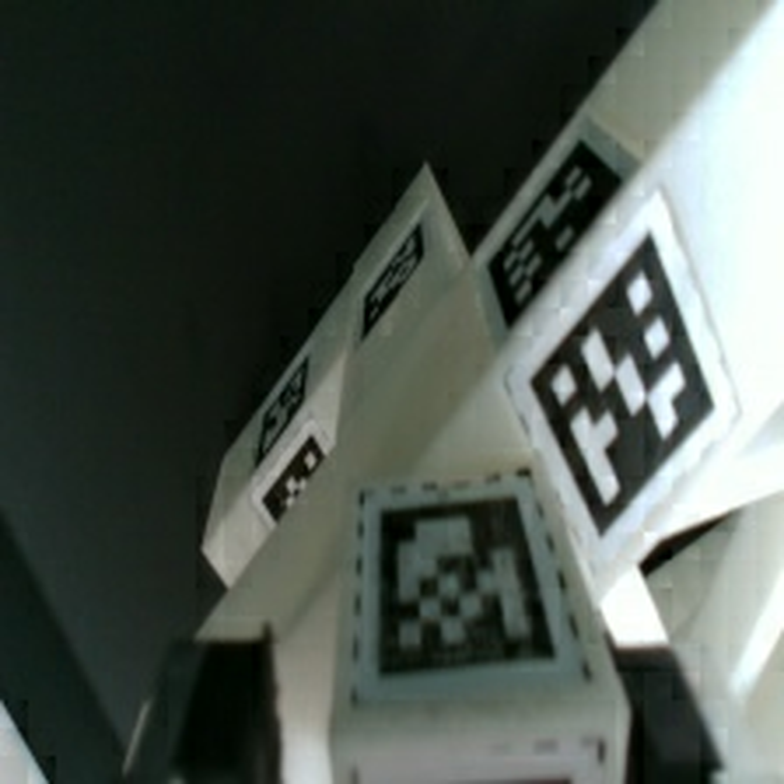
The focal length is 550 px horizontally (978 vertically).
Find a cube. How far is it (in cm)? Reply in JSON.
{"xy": [470, 649], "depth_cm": 6.2}
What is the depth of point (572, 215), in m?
0.09
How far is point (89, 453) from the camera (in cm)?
18.6
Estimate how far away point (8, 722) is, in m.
0.21
